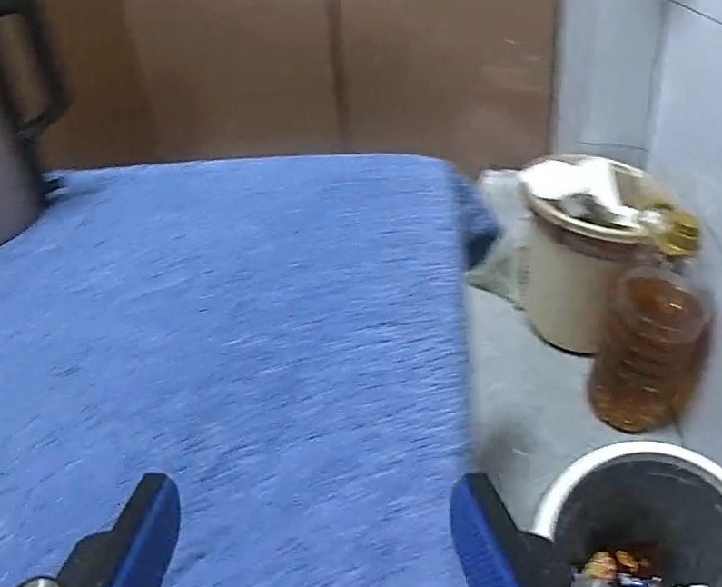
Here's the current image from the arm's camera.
Estimate the distance between the camera and the full beige bin located at x=568, y=287. Use millimeters. Leave out the unit.
865
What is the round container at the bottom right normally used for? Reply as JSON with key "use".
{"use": "holding rubbish"}
How far is the oil bottle located at x=650, y=360 away from the full beige bin located at x=568, y=287? Use millimeters. Leave out the unit.
195
camera to the blue towel-covered table located at x=187, y=360 distance pls
Use millimeters. Leave out the unit.
323
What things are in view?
blue cloth-covered surface, two bins, amber plastic bottle, grey vessel with black handle, brown panels, gripper fingers
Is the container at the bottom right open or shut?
open
